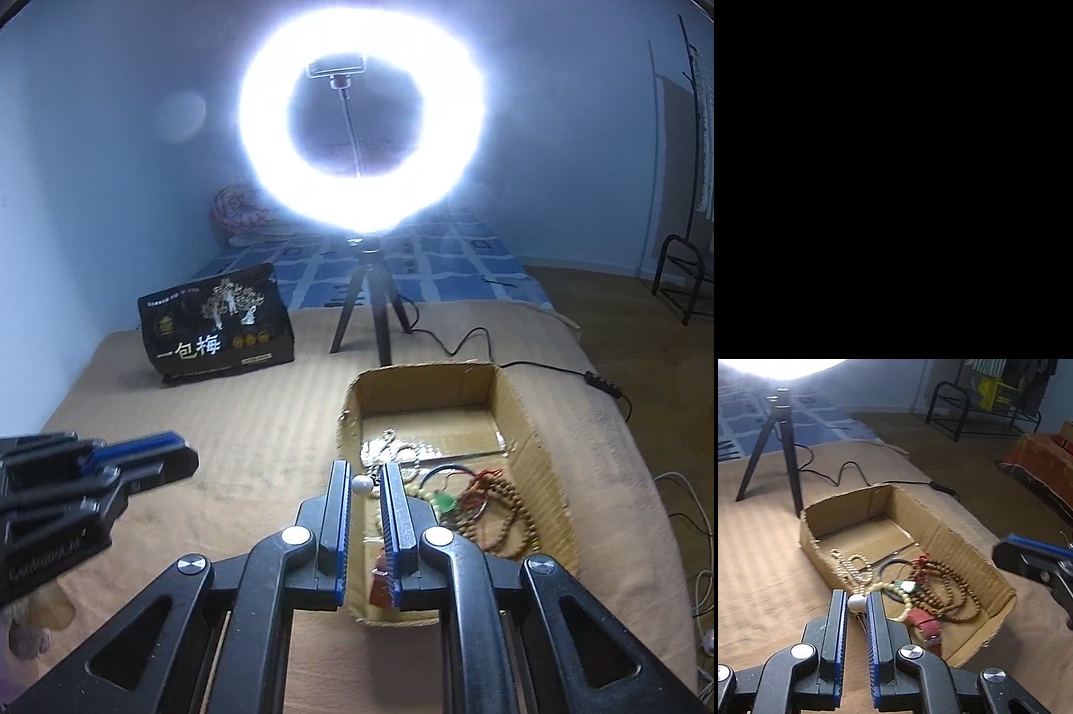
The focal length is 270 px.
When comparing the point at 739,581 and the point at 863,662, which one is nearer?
the point at 863,662

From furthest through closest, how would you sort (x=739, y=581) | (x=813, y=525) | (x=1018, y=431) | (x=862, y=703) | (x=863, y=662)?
(x=1018, y=431), (x=813, y=525), (x=739, y=581), (x=863, y=662), (x=862, y=703)

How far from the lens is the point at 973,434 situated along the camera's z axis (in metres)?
2.107

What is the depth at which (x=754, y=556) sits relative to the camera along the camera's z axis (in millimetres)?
327

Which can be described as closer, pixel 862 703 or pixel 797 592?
pixel 862 703

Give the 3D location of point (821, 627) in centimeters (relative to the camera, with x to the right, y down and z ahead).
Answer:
(-2.8, 3.5, 9.6)

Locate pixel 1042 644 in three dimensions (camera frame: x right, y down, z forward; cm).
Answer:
(23.0, 16.2, 34.6)

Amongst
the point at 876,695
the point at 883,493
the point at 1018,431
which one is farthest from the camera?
the point at 1018,431

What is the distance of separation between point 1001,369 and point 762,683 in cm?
242.4

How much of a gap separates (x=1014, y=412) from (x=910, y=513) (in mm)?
2689

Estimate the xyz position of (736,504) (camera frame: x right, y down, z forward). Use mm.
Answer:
(-258, -52, 387)

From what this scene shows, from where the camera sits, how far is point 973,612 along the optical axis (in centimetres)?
34.8

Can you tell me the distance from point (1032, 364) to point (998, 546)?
2.367 meters

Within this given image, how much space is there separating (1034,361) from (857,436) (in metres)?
1.976

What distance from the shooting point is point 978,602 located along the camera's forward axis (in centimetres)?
35.5

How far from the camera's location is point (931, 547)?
404 mm

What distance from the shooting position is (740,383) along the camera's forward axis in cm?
81.9

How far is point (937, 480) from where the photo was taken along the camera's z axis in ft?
4.408

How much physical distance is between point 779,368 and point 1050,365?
2.531 m

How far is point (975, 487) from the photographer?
1394mm

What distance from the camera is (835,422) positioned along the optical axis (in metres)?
0.766

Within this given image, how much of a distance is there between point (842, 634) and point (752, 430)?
28.50 inches

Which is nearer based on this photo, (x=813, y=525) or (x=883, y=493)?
(x=813, y=525)
